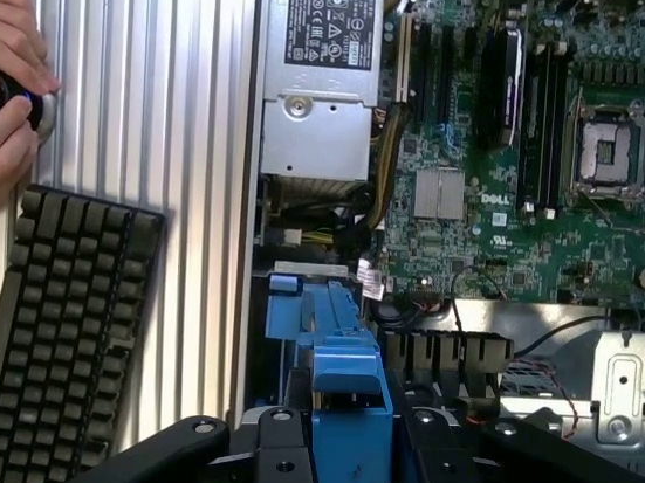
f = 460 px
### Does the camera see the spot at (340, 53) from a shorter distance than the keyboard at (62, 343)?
yes

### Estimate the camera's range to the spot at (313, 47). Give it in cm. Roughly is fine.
approximately 27 cm

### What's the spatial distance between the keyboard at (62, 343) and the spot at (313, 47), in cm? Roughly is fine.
approximately 33 cm

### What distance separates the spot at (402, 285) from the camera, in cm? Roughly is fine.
approximately 42 cm

